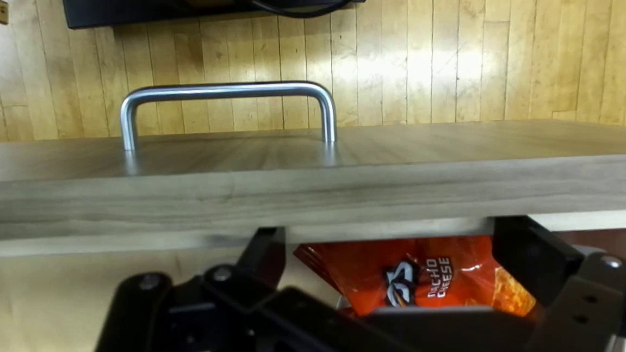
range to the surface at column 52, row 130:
0.916 m
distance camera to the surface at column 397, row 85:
0.921 m
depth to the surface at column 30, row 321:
0.254 m
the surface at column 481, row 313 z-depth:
0.092 m
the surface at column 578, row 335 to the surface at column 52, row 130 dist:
1.072 m
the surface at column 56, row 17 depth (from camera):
0.869 m
